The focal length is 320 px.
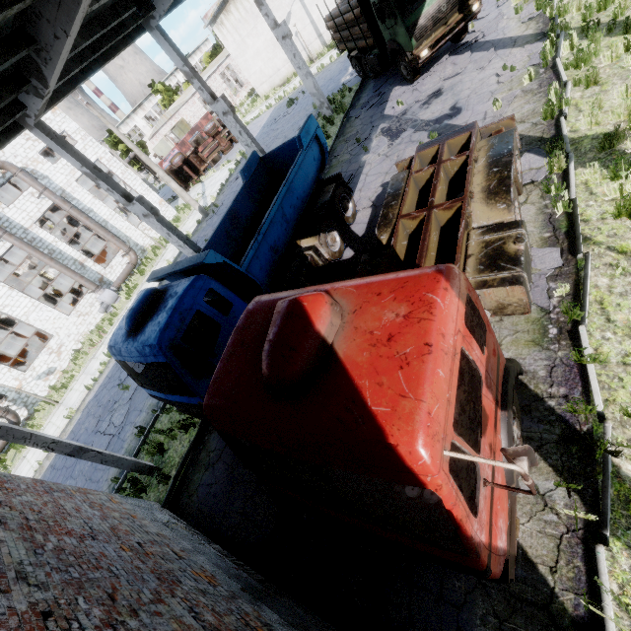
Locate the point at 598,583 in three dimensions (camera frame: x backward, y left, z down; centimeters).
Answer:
(-365, -328, 310)

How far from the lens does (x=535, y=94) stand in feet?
29.6

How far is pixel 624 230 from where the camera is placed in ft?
18.4

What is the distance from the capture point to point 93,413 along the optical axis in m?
15.2

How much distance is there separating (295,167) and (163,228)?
508 cm

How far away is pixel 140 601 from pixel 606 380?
6.83 m

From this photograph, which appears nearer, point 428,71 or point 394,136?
point 394,136

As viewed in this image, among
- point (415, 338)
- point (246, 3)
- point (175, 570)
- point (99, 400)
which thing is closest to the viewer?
point (415, 338)

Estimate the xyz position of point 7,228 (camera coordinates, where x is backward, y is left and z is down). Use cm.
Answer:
(-2106, 2057, -583)

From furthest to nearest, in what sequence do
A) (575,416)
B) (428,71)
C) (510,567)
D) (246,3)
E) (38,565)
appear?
1. (246,3)
2. (428,71)
3. (575,416)
4. (38,565)
5. (510,567)

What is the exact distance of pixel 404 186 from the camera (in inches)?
305

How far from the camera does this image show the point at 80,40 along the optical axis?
7863 mm

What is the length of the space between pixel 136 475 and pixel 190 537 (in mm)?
4656

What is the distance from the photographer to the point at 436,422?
2152 millimetres

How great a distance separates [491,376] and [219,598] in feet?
15.8

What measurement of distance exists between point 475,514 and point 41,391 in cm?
2815

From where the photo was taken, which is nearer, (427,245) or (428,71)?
(427,245)

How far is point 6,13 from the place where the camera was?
16.3 feet

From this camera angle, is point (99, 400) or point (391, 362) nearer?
point (391, 362)

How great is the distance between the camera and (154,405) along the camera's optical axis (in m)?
12.1

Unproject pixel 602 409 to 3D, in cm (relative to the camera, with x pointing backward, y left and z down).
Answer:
(-430, -392, 128)

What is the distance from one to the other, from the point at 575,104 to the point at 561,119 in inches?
30.1

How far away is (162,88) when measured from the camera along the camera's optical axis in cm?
5438
